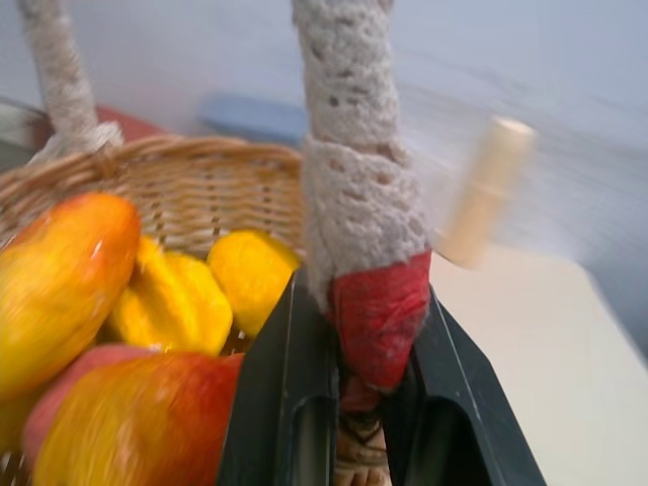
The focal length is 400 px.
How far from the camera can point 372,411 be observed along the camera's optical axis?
0.228 feet

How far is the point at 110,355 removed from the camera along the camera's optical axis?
156 mm

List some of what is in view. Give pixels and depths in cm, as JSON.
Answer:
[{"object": "red-and-yellow apple", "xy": [143, 431], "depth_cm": 11.0}, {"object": "long orange-and-yellow mango", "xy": [63, 286], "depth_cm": 15.6}]

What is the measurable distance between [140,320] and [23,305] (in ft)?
0.18

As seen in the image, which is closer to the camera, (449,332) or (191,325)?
(449,332)

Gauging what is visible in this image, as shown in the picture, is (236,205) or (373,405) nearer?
(373,405)

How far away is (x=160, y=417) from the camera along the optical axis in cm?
11.2

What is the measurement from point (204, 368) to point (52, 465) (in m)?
0.05

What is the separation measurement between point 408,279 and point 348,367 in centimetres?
1.7

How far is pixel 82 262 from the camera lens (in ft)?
0.54

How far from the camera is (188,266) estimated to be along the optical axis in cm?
21.6

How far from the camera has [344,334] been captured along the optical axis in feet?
0.21

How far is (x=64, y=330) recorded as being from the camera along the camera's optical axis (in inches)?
6.01

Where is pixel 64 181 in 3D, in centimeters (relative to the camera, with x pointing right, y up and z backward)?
(-13.5, 3.2, -21.0)

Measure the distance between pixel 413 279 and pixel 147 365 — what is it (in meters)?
0.10

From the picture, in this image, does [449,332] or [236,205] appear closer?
[449,332]

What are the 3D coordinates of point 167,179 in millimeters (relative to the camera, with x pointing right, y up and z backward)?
(-92, 38, -244)

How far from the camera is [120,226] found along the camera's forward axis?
7.52 inches
